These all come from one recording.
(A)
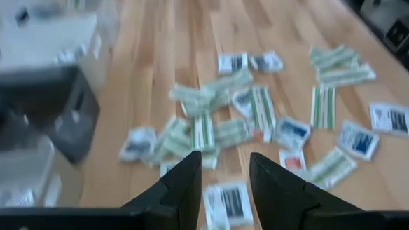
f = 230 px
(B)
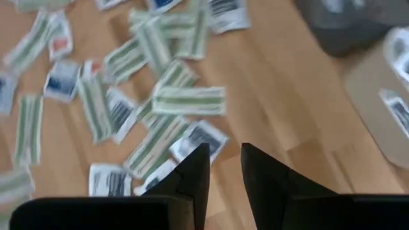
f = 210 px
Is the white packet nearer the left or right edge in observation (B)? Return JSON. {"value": "left"}
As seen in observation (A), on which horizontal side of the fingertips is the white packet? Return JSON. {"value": "right"}
